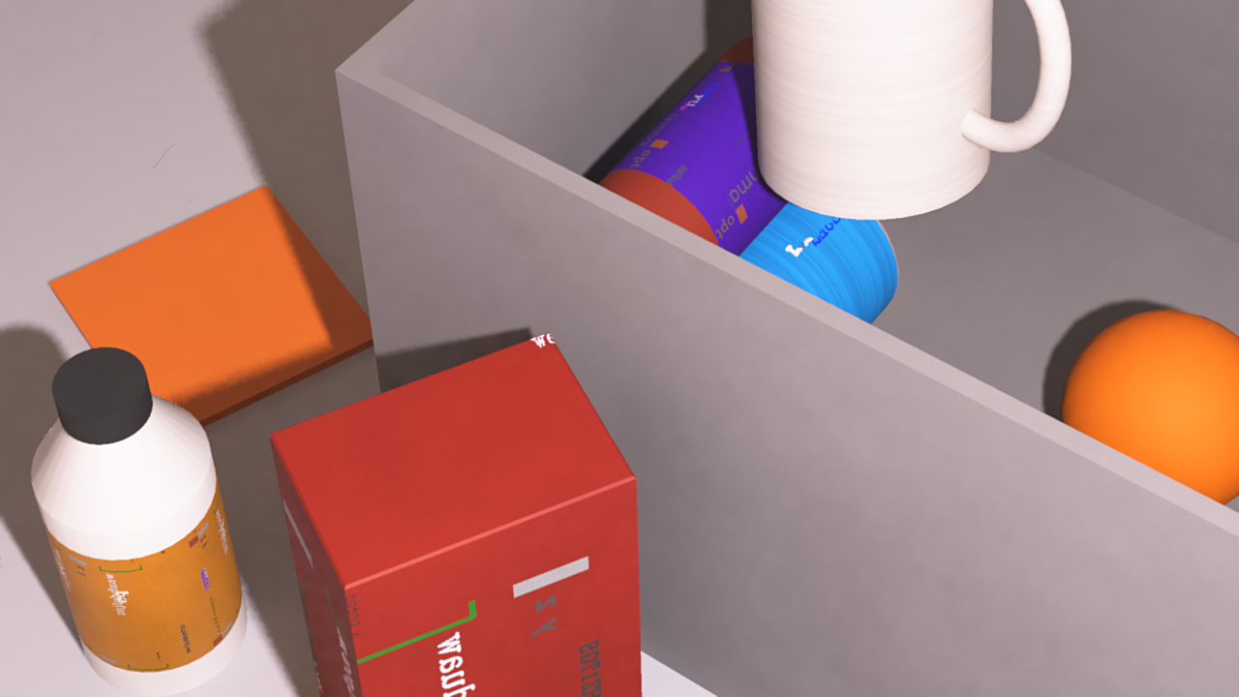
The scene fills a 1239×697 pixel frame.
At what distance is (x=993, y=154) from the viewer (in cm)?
107.2

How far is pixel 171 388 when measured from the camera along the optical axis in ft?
3.27

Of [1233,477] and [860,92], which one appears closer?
[860,92]

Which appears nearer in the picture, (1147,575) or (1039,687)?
(1147,575)

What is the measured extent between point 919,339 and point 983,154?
14.8cm

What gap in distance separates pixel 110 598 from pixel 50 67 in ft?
1.10

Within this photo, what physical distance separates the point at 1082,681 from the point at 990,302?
0.924ft

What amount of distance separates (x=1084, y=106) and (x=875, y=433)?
1.106 feet

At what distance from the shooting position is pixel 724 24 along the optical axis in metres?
1.00

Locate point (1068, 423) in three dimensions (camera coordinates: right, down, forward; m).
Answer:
(0.159, 0.027, 0.926)

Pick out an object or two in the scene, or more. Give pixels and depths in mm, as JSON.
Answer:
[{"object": "tile", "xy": [220, 307], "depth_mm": 1024}]

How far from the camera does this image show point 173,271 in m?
1.04

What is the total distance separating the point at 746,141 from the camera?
0.91 m

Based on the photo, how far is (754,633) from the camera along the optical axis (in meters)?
0.86

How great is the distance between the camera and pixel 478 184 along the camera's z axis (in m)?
0.79

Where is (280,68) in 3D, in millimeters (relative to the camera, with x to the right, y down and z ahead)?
(-146, -120, 1119)

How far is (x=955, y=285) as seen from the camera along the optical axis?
3.364 ft

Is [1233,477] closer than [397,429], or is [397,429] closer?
[397,429]
